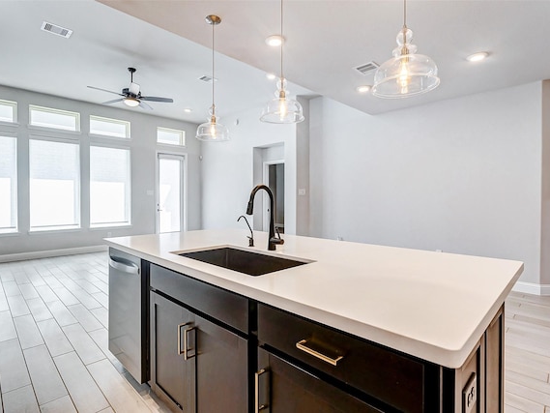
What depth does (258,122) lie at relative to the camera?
6.50 meters

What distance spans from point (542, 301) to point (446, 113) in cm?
266

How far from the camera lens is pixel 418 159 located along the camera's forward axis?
4522 mm

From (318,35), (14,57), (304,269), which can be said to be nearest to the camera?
(304,269)

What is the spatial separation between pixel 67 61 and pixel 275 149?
387 centimetres

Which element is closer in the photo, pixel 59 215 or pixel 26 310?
pixel 26 310

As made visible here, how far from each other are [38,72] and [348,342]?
608 cm

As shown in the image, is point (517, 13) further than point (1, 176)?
No

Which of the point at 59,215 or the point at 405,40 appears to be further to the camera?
the point at 59,215

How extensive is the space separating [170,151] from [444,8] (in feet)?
21.6

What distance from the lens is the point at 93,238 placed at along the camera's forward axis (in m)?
6.29

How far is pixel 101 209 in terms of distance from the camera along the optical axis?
6.48 meters

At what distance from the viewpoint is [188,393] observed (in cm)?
141

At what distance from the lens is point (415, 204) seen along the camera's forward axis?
4581 mm

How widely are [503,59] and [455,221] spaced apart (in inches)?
82.6

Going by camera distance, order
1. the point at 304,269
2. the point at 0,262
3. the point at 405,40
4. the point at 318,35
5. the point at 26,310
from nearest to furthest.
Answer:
the point at 304,269
the point at 405,40
the point at 318,35
the point at 26,310
the point at 0,262

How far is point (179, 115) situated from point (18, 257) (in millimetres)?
4359

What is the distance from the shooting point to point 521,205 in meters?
3.78

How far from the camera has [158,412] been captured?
170 cm

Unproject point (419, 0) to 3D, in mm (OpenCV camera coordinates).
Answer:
(1065, -1513, 2165)

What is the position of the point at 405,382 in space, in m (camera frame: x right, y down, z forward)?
(0.30, 0.40, 0.68)

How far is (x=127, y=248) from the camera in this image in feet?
6.14

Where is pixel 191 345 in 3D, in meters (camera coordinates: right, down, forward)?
(-0.38, 0.64, 1.35)
